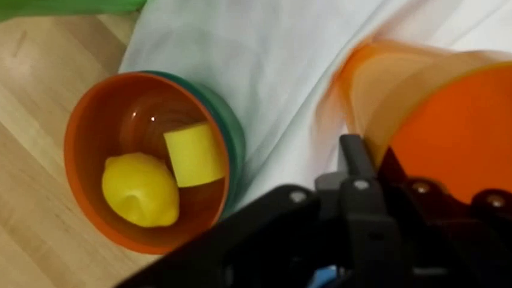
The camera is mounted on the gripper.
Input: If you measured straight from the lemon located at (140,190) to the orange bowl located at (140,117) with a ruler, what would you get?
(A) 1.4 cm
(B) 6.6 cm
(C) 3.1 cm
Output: B
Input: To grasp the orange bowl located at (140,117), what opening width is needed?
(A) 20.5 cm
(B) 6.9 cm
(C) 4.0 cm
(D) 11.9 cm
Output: D
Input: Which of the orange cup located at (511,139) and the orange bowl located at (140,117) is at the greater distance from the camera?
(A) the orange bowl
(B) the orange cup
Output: A
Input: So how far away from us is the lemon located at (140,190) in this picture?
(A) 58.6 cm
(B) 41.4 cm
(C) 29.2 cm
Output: C
